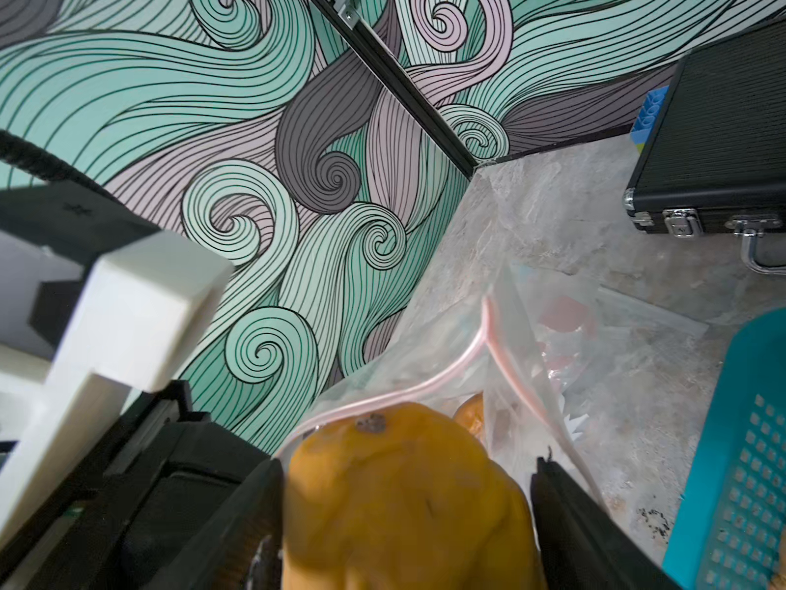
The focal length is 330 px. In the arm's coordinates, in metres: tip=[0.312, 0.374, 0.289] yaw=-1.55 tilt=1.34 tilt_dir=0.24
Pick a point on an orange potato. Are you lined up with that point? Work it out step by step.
Orange potato: at (404, 500)
Going straight down, the gripper lands at: (412, 481)
Error right in the picture ≈ 0.013 m (measured in the arm's xy plane; from this camera angle, the point appears left of the landing spot)
Error up in the picture ≈ -0.010 m
Picture right, in the arm's axes = (cos(yaw), sin(yaw)) = (cos(-1.55), sin(-1.55)) = (0.021, -1.000)
Picture up, in the arm's axes = (-sin(yaw), cos(yaw)) = (1.000, 0.021)
Move = error right × picture right + error up × picture up = 0.013 × (0.021, -1.000) + (-0.010) × (1.000, 0.021) = (-0.010, -0.013) m
Target = tip + move = (0.312, 0.374) + (-0.010, -0.013) = (0.302, 0.361) m
Length of the move = √((-0.010)² + (-0.013)²) = 0.016 m
Lined up (within 0.02 m)? 0.016 < 0.02, so yes
